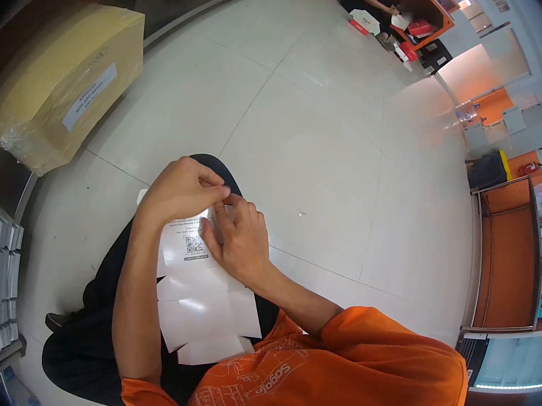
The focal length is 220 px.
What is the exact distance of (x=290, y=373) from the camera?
0.238m

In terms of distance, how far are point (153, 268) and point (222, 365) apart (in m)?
0.229

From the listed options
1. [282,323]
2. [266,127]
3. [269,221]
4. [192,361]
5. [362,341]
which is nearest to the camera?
[362,341]

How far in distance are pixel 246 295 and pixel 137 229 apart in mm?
225

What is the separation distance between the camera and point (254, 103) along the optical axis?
26.13 inches

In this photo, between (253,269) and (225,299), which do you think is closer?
(253,269)

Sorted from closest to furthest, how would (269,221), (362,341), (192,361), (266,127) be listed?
(362,341)
(192,361)
(269,221)
(266,127)

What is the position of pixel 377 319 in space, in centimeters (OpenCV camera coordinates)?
(17.0, 18.6, 27.9)

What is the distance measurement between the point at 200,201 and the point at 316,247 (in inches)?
18.26

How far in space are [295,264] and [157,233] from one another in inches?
17.99

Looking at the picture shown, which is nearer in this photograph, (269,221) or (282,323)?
(282,323)

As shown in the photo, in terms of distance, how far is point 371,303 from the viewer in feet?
2.275

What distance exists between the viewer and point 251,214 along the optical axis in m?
0.324

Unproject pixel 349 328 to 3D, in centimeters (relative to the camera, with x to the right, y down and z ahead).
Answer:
(12.1, 19.5, 27.8)

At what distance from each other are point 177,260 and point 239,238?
121mm

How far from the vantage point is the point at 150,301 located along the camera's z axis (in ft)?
0.690

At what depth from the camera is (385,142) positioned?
0.920 metres

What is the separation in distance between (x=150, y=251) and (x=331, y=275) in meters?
0.573

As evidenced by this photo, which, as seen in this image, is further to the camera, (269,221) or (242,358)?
(269,221)

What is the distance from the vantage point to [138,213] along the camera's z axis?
215 mm

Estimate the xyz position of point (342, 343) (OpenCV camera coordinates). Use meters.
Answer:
(0.104, 0.205, 0.255)

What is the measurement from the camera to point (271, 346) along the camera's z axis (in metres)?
0.326

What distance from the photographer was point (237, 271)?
0.302 m
